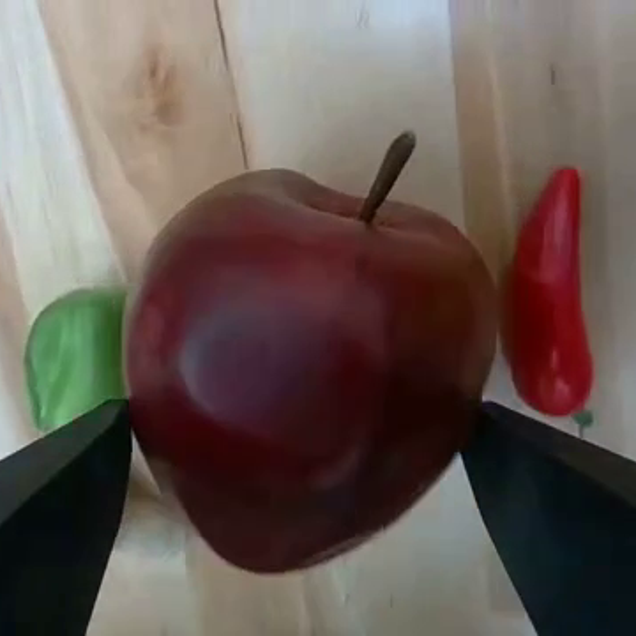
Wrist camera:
> How far off is the green fruit at (75, 354) from the hand's fingertips (cm)? Digits only.
5.5
> Relative to my gripper, is the red chili at (553, 302) on the left or the right?
right
> Would the jaws have to travel up or down in the wrist-cam image to be aimed directly at the dark red apple at (306, 354)?
up
> What is the remaining forward travel for the fingers to reach the red chili at (553, 302) (cm)? Digits only.
1.7
